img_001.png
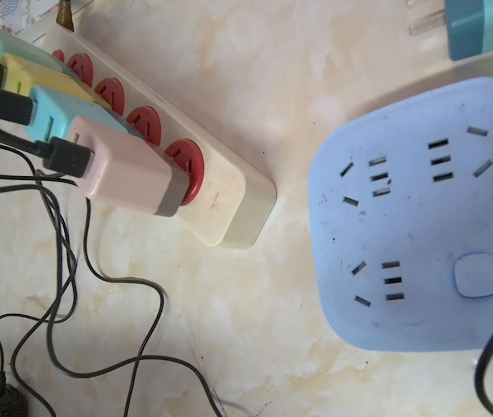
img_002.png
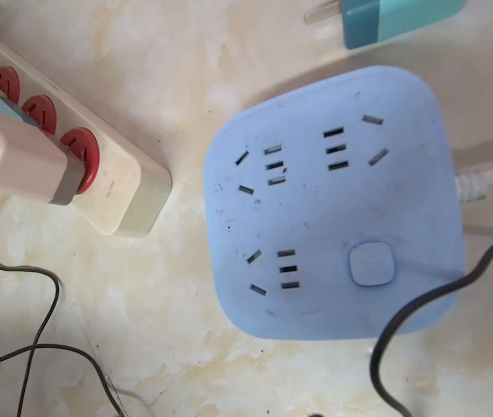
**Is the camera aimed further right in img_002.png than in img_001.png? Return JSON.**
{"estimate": "yes"}

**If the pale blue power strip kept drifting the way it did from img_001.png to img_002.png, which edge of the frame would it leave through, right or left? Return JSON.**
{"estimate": "left"}

